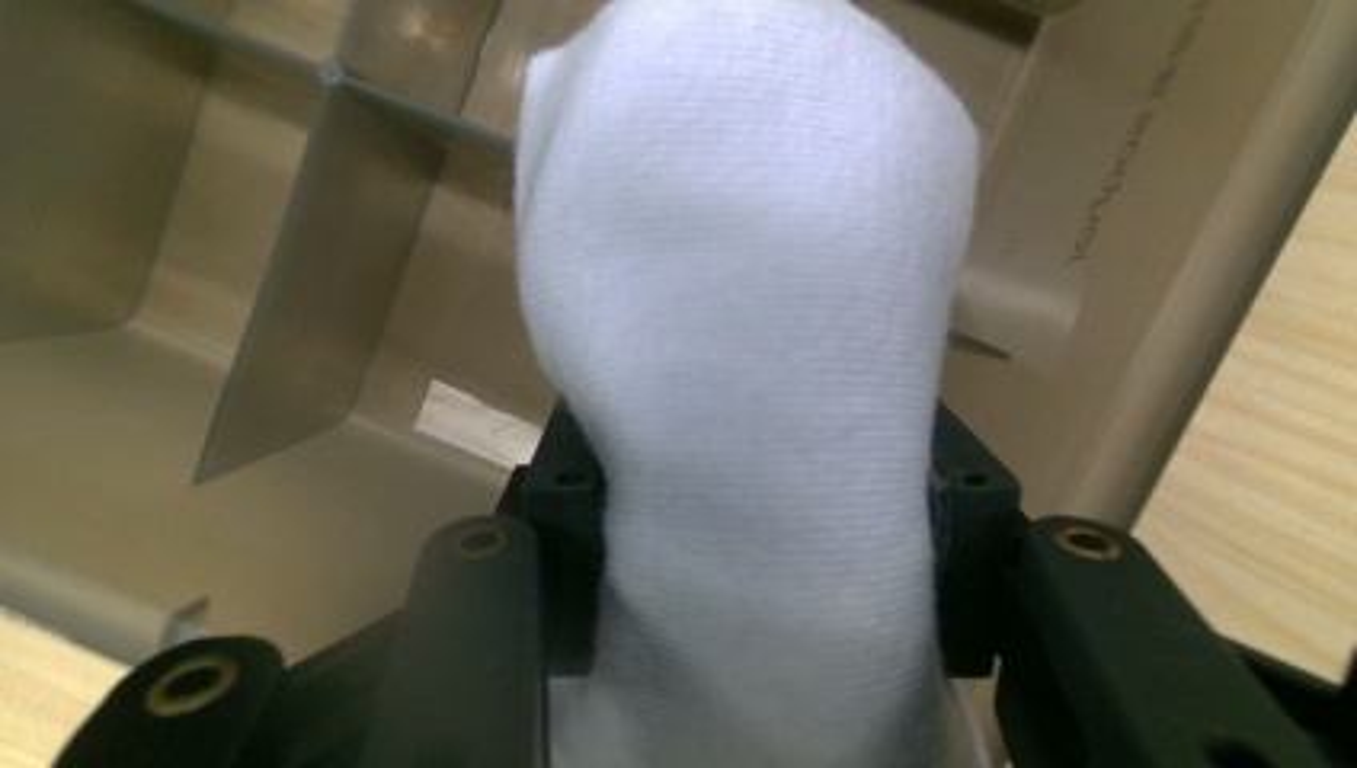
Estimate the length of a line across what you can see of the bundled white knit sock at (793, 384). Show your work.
Actual span ≈ 4.2 cm
Edges: (558, 384), (936, 384)
Span in the image = 936 − 558 = 378 px
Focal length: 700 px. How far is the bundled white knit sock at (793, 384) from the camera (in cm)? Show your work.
Depth = focal length × actual span / span in the image = 700 × 4.2 / 378 = 7.8 cm
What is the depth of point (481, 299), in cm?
16.1
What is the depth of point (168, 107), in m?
0.151
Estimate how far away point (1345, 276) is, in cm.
15.4
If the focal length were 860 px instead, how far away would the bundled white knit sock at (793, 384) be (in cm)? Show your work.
Depth = focal length × actual span / span in the image = 860 × 4.2 / 378 = 9.6 cm
